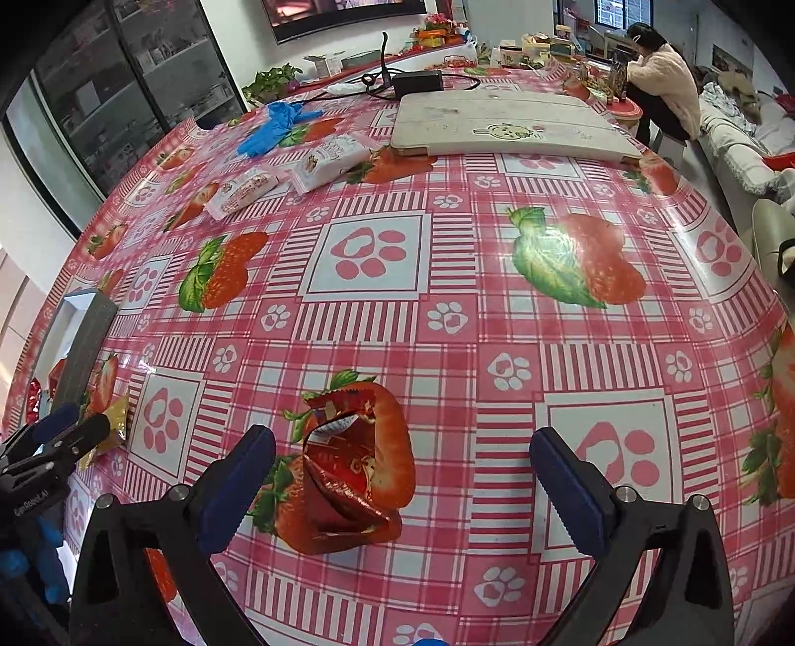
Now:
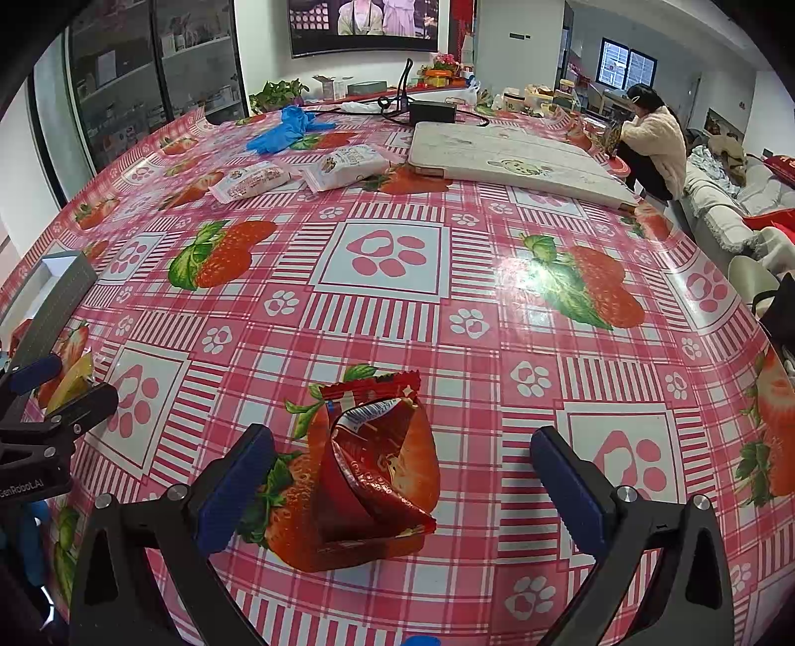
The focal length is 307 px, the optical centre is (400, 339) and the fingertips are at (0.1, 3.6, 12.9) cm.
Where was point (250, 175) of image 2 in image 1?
[239, 186]
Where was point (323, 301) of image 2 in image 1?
[311, 311]
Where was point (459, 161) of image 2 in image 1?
[442, 135]
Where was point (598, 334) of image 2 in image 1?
[588, 315]
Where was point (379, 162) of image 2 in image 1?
[360, 152]
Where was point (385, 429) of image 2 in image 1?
[356, 437]
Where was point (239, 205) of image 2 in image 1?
[234, 217]
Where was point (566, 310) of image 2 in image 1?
[553, 291]
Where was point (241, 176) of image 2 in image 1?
[231, 189]
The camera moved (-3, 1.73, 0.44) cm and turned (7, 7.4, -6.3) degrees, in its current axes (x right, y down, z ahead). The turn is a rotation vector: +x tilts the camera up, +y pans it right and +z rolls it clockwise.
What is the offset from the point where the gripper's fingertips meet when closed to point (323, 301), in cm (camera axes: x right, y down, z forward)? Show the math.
Match in image 1: (311, 311)
Lens distortion: small
Without the rotation = (311, 311) rotated by (-7, -7.4, 6.3) degrees = (269, 336)
Parallax in x = 269 - 323 = -54 px
Pixels from centre = 269 - 400 = -131 px
Depth = (focal length * move right - pixels from centre * move ahead) / parallax = (307 * (-3) - (-131) * 0.44) / (-54) = (-921 - (-57.64)) / (-54) = -863.36 / (-54) = 16.0 cm
Right of the camera = (x - centre x) * depth / focal length = (323 - 400) * 16.0 / 307 = -4.0 cm
Down from the camera = (y - centre y) * depth / focal length = (301 - 339) * 16.0 / 307 = -2.0 cm
From the fingertips = (right, down, depth) - fingertips = (-4.0, -2.0, 16.0) - (0.1, 3.6, 12.9) = (-4.1, -5.6, 3.1) cm
Would closing now pinch that exact spot? no
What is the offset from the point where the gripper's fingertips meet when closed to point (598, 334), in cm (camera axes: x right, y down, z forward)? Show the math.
Match in image 1: (588, 315)
Lens distortion: too large to triangulate
Depth by eye: about 14.3 cm
Right of the camera: about 10.8 cm
Down from the camera: about -0.3 cm
From the fingertips = (right, down, depth) - fingertips = (10.8, -0.3, 14.3) - (0.1, 3.6, 12.9) = (10.7, -3.9, 1.4) cm
Would closing now pinch that exact spot? no
